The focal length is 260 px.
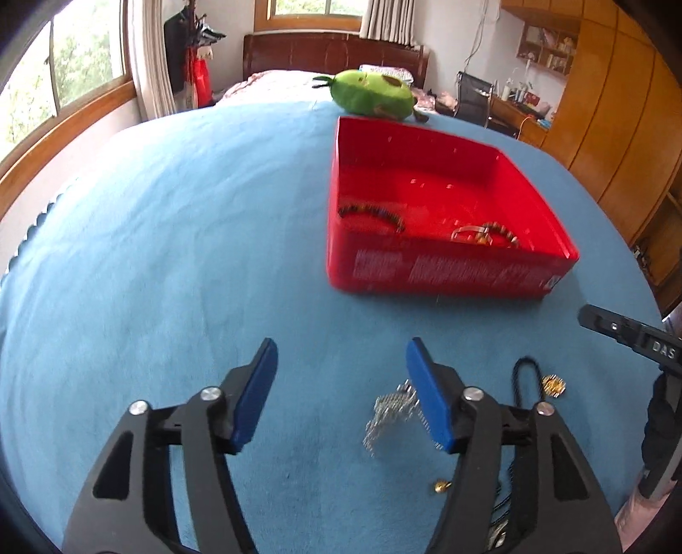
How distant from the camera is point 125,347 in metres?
0.155

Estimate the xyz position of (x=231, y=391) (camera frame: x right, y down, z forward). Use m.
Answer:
(-0.036, 0.036, 0.075)

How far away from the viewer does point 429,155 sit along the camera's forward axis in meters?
0.331

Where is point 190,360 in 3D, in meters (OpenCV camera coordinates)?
(-0.110, 0.059, 0.161)

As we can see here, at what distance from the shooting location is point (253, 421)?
75 millimetres

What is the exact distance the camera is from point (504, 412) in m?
0.065

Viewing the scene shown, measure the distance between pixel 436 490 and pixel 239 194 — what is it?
13.24 inches

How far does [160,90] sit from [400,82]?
1.743m

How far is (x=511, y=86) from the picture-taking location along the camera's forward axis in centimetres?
179.9

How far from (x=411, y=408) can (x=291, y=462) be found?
0.284 feet

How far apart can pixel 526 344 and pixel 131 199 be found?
502 mm

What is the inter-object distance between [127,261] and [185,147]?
0.272 metres

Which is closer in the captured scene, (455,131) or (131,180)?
(131,180)

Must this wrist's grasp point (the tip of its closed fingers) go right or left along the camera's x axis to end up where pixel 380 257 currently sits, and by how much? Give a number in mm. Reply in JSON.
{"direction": "right", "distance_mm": 26}

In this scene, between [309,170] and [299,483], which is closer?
[299,483]

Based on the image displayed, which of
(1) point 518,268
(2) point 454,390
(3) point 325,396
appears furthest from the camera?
(1) point 518,268

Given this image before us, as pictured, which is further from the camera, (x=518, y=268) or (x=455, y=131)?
(x=455, y=131)

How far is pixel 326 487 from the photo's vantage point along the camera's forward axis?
4.88 inches

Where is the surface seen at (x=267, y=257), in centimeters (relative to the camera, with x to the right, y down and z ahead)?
(-6.6, -1.9, 22.5)

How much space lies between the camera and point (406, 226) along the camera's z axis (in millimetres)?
268

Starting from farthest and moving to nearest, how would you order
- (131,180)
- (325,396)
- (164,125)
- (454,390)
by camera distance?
(164,125) > (131,180) > (325,396) > (454,390)

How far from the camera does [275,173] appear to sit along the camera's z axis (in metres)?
0.307

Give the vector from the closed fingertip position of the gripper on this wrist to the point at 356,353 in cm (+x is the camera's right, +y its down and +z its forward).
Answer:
(1.1, 1.8, 5.0)

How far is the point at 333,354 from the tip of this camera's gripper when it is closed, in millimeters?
52

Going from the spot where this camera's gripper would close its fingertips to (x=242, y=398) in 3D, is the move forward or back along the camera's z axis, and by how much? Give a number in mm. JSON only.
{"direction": "back", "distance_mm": 59}

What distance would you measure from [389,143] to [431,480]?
371 mm

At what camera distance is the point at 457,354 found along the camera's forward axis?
186 mm
